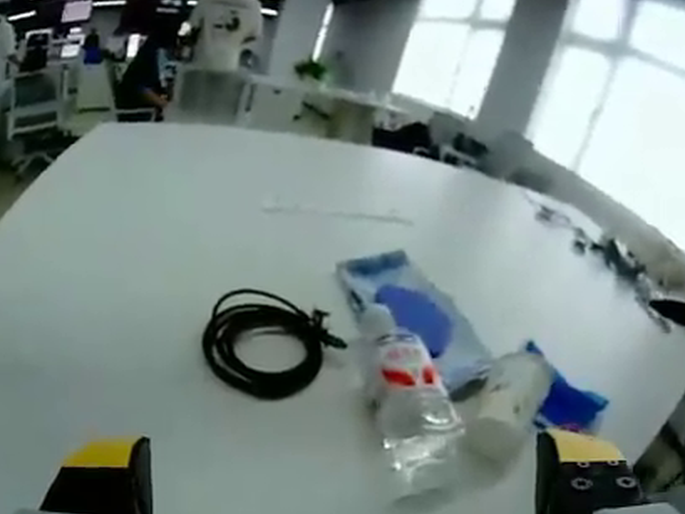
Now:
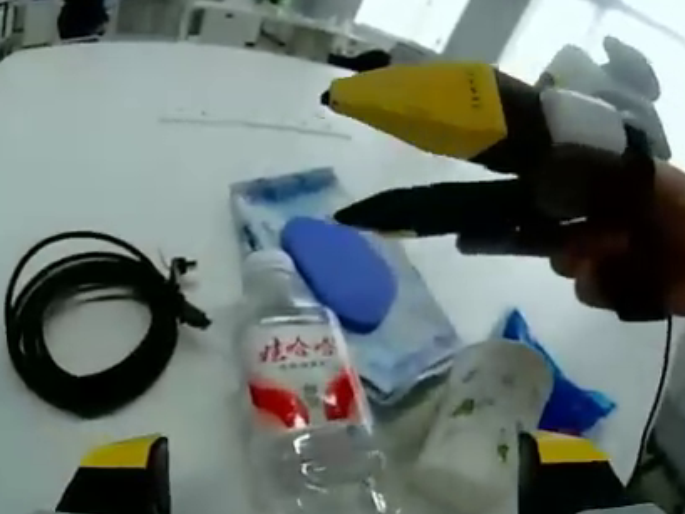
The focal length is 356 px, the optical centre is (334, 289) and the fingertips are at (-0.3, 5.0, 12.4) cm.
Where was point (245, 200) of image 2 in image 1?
[348, 274]
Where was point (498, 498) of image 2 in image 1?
[517, 450]
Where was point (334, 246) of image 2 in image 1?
[411, 305]
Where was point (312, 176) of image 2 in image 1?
[391, 257]
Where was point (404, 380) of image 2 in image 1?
[458, 381]
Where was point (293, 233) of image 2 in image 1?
[384, 296]
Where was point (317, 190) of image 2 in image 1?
[395, 266]
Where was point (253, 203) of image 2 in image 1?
[354, 276]
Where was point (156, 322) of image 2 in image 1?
[308, 345]
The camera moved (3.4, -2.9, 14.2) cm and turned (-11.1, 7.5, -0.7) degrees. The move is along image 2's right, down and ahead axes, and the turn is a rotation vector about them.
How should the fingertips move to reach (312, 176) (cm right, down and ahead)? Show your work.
Match in image 1: (391, 257)
Lens distortion: small
Without the rotation = (391, 257) rotated by (11.1, -7.5, 0.7) degrees = (346, 187)
Parallax in x = 346 - 312 = 34 px
Pixels from centre = 346 - 334 = 12 px
Depth = (focal length × move right - pixels from centre × move ahead) / parallax = (356 × 3.4 - 12 × 14.2) / 34 = (1210.4 - 170.4) / 34 = 1040 / 34 = 30.6 cm
Right of the camera ≈ -2.0 cm
Down from the camera ≈ -10.1 cm
Offset = (right, down, depth) - fingertips = (-2.0, -10.1, 30.6) - (-0.3, 5.0, 12.4) = (-1.7, -15.1, 18.2) cm
Between the fingers? no
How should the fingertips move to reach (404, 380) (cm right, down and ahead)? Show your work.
Match in image 1: (458, 381)
Lens distortion: too large to triangulate
Depth ≈ 19.9 cm
Right of the camera ≈ 4.0 cm
Down from the camera ≈ 5.3 cm
Offset = (right, down, depth) - fingertips = (4.0, 5.3, 19.9) - (-0.3, 5.0, 12.4) = (4.3, 0.3, 7.5) cm
Between the fingers? no
